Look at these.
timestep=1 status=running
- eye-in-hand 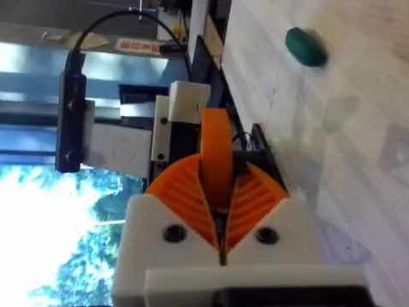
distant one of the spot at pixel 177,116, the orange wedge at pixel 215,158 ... spot at pixel 177,116
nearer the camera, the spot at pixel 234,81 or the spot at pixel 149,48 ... spot at pixel 234,81
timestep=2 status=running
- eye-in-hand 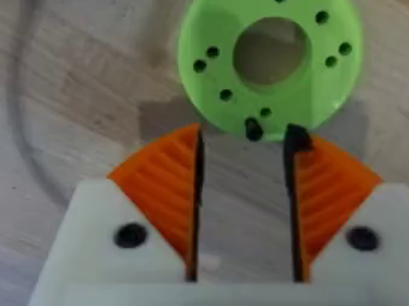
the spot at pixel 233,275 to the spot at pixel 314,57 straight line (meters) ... 0.15
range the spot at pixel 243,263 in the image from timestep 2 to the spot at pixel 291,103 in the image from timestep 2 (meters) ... 0.11
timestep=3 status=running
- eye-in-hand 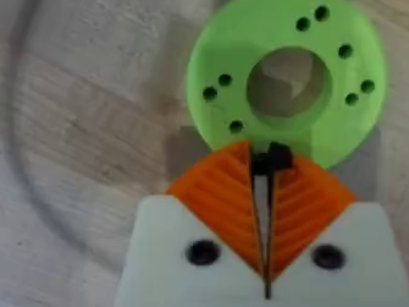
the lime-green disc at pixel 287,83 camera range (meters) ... 0.20
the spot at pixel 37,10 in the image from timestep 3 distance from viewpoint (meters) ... 0.20
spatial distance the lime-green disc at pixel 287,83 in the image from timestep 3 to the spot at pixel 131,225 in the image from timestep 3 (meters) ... 0.11
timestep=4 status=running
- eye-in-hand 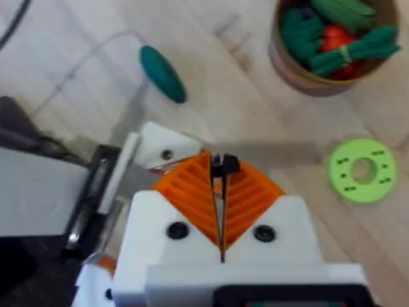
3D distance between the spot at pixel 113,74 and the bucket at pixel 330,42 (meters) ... 0.30
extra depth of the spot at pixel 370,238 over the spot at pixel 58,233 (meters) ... 0.19
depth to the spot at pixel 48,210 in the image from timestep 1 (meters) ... 3.21
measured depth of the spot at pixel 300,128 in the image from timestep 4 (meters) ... 0.44
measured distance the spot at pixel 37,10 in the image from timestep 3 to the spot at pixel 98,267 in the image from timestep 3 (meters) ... 0.13
